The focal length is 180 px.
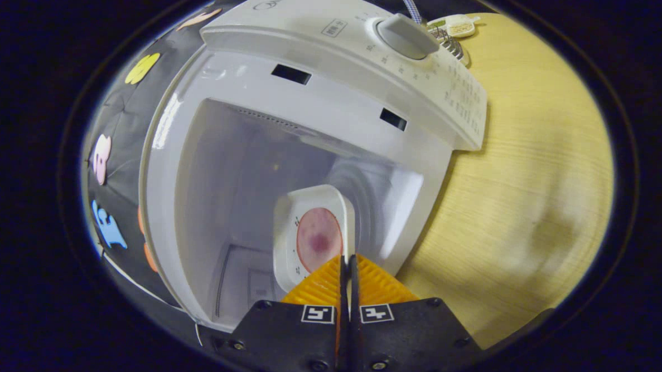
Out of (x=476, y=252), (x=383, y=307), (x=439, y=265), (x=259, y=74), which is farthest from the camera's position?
(x=439, y=265)

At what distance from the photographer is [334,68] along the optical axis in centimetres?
8.0

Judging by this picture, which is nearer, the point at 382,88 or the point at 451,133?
the point at 382,88

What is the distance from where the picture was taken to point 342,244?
0.146 meters

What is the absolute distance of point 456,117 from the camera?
0.302 feet

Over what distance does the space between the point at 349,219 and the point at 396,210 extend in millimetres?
49

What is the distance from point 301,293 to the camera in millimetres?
83

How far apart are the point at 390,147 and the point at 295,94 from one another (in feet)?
0.252

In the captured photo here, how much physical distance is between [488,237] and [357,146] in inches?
5.43

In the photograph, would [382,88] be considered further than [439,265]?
No

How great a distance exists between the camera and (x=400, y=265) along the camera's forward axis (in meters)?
0.164

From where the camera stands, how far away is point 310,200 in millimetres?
193

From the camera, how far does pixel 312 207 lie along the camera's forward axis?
7.48 inches

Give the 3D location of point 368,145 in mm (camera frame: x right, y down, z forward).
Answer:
(25, -32, 116)

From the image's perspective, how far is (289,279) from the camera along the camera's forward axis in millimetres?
199

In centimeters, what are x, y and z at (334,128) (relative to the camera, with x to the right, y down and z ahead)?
(0.2, -4.1, 10.6)

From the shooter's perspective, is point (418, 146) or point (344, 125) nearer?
point (344, 125)

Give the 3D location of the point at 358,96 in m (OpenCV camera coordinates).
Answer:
(0.017, -0.067, 0.103)

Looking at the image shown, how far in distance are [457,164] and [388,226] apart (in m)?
0.105

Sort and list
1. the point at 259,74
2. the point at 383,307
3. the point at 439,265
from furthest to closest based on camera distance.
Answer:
the point at 439,265
the point at 259,74
the point at 383,307

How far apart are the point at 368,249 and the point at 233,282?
262mm

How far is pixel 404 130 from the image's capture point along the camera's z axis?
0.392 ft

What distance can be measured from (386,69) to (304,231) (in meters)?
0.187
